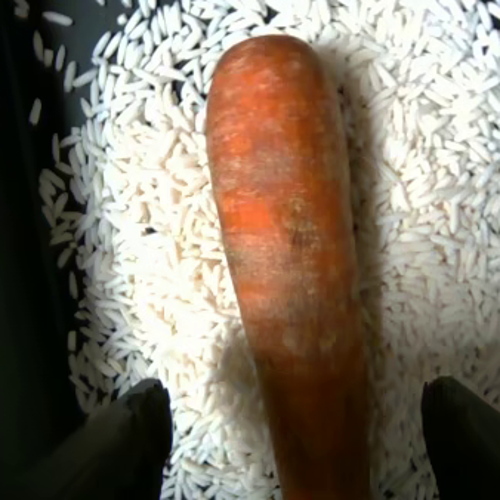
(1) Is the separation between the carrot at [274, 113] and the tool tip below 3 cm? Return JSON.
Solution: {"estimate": false}
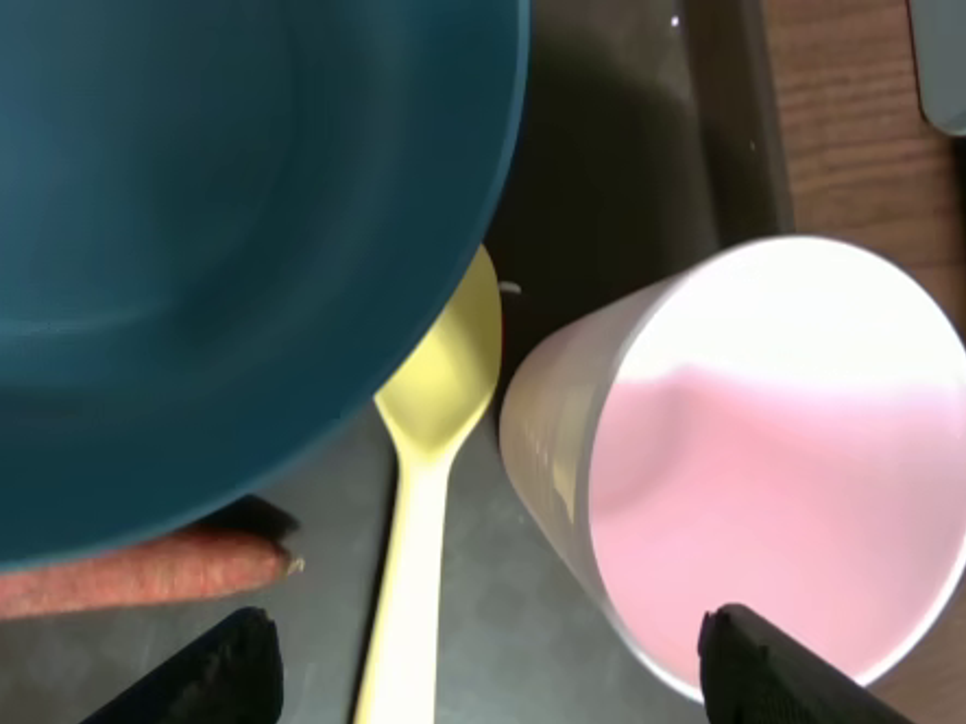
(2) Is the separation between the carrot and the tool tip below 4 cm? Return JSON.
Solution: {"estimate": false}
